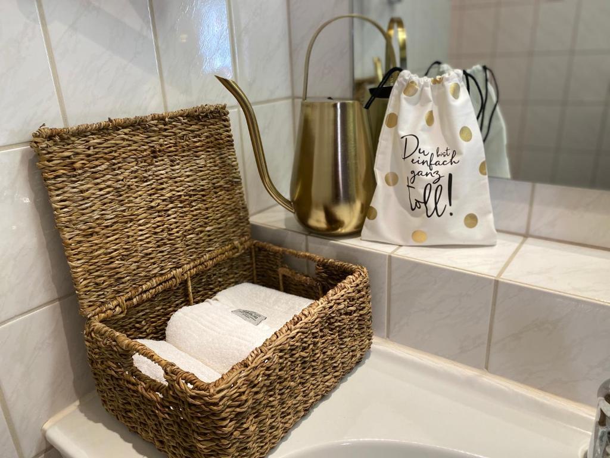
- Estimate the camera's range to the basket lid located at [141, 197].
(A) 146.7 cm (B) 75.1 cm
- B
